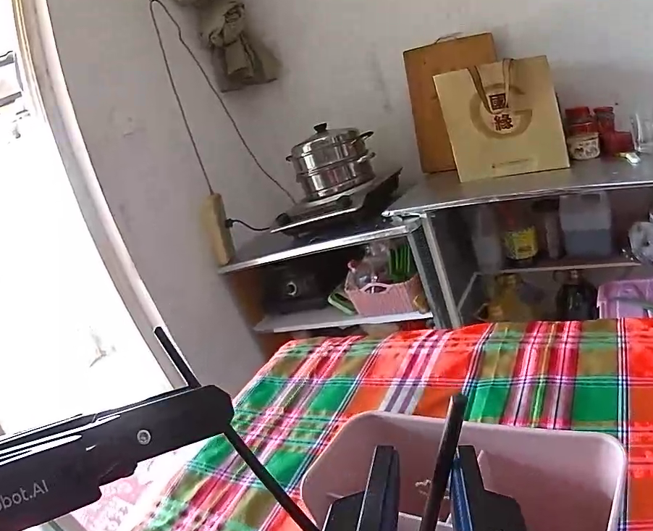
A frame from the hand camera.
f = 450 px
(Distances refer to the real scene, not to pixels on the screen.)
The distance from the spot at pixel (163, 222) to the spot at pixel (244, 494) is 1.12 m.
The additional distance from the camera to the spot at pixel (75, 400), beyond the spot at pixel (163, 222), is 1.71 m.
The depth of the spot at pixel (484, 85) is 1.06 m.
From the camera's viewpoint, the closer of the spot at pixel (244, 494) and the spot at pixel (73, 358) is the spot at pixel (244, 494).
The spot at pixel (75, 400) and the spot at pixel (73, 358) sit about 0.51 m from each other.
